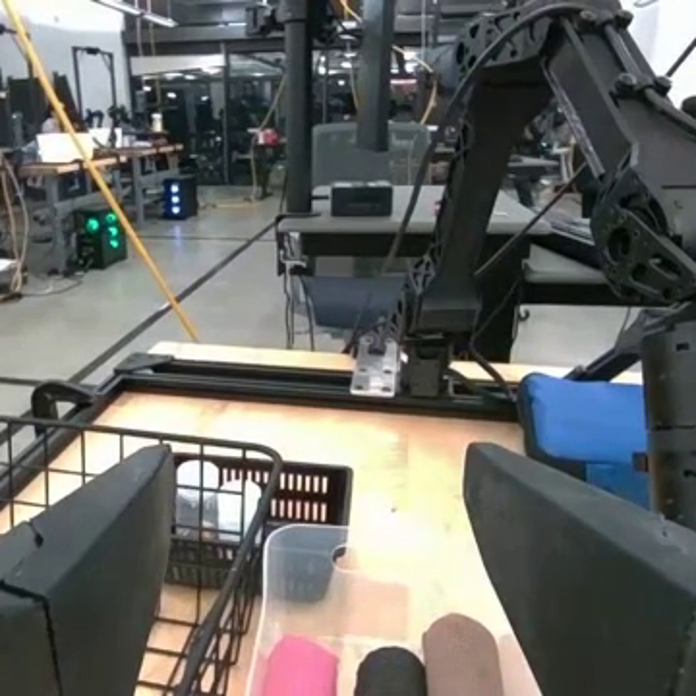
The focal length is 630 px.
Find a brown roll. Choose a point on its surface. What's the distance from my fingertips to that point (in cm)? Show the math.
Where the fingertips would meet: pixel (322, 464), depth ≈ 11.0 cm
Brown roll: pixel (459, 640), depth ≈ 33.1 cm
Ahead = object depth - fingertip depth = 33.1 - 11.0 = 22.1 cm
Right of the fingertips ≈ 9.4 cm
Down from the fingertips ≈ 13.3 cm
Total distance = √(ahead² + right² + down²) = √(22.1² + 9.4² + 13.3²) = 27.5 cm
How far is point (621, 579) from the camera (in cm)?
6.7
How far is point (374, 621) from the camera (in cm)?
41.1
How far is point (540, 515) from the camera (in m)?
0.08
